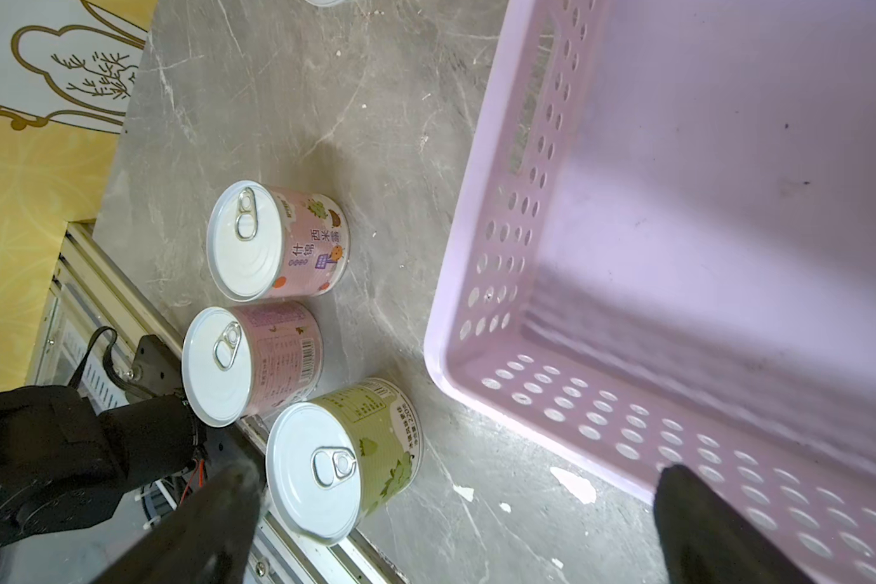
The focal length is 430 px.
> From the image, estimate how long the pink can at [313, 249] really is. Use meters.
0.098 m
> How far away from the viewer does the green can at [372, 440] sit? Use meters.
0.246 m
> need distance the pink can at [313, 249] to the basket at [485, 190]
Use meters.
0.151 m
